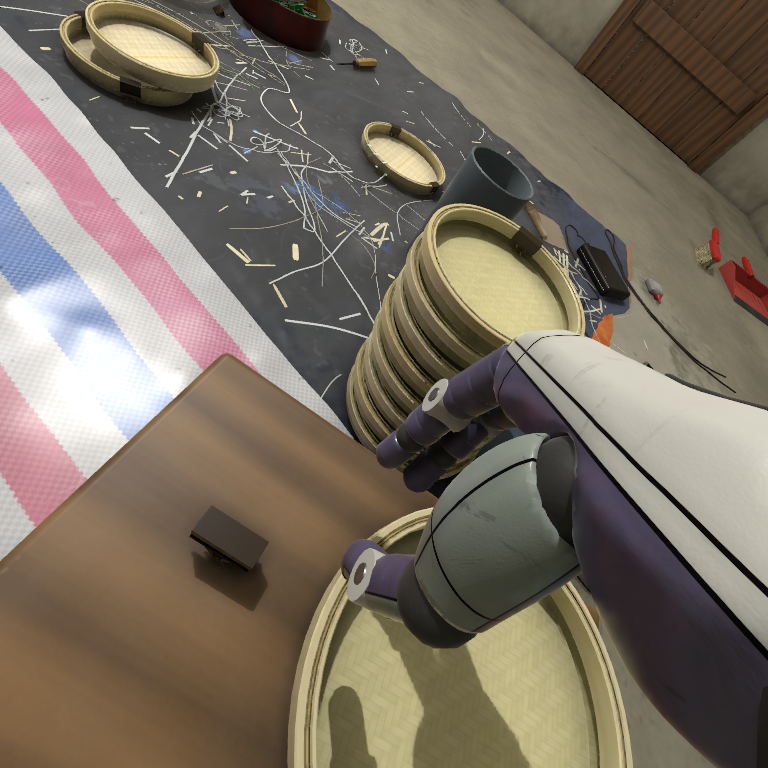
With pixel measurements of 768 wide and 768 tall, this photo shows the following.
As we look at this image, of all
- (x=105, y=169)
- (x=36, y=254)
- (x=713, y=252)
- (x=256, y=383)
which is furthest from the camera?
(x=713, y=252)

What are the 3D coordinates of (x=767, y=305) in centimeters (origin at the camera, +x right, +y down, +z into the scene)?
(152.2, -31.2, 162.7)

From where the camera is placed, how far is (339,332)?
549 mm

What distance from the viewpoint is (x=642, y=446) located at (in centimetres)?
6.3

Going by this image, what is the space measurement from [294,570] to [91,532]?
0.312 feet

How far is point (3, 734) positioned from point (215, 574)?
0.082 meters

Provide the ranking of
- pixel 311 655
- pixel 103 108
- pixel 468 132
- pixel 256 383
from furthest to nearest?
1. pixel 468 132
2. pixel 103 108
3. pixel 256 383
4. pixel 311 655

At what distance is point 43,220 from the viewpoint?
43.7 cm

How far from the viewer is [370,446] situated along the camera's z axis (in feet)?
1.505

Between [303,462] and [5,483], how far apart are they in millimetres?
255

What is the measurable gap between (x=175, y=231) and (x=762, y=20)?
3.078 meters

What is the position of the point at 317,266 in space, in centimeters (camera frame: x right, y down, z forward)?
(-9.6, -17.0, 59.3)

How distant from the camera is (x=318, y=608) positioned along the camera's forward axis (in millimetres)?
194

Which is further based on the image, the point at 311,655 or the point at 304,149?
the point at 304,149

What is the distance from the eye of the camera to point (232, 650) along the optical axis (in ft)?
0.611

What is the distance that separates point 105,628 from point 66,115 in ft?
2.062

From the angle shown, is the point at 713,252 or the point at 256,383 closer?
the point at 256,383

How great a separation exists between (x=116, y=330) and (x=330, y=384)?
0.750 feet

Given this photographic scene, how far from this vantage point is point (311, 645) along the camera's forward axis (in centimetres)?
17.8

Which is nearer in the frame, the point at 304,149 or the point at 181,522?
the point at 181,522

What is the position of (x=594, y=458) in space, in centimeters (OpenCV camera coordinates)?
(3.5, 1.2, 6.8)

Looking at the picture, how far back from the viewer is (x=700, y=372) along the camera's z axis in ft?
3.376

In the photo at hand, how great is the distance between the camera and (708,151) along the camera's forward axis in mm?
2414
